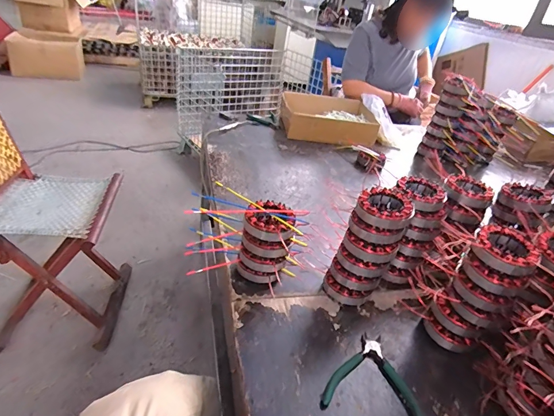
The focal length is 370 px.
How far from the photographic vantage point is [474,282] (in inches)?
21.31

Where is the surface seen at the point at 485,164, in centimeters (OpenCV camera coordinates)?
(73.0, -15.2, 128.4)

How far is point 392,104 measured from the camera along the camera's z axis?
5.162ft

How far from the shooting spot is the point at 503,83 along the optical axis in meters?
2.334

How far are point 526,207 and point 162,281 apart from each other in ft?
3.860

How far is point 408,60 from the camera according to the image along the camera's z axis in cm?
157.5

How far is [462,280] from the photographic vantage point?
559mm

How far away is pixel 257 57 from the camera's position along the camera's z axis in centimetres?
231.2

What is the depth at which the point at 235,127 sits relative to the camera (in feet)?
4.106

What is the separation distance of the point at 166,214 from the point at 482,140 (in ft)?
4.397

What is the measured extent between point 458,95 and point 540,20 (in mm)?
1006

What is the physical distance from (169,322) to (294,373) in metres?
0.827

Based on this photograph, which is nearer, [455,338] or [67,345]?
[455,338]

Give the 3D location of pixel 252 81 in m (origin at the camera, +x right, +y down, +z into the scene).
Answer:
(-0.161, -0.836, 2.425)

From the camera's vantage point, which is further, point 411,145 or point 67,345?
point 411,145

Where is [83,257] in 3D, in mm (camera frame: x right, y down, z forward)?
(-661, 167, 1252)

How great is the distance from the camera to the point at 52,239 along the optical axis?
5.032 ft

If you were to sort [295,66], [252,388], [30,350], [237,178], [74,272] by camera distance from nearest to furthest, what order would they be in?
1. [252,388]
2. [237,178]
3. [30,350]
4. [74,272]
5. [295,66]

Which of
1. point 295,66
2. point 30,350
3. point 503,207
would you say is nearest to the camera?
point 503,207

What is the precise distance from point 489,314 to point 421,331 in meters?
0.112

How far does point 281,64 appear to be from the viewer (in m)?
2.516

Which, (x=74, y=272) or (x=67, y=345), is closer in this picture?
(x=67, y=345)

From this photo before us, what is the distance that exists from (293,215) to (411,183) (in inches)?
9.16
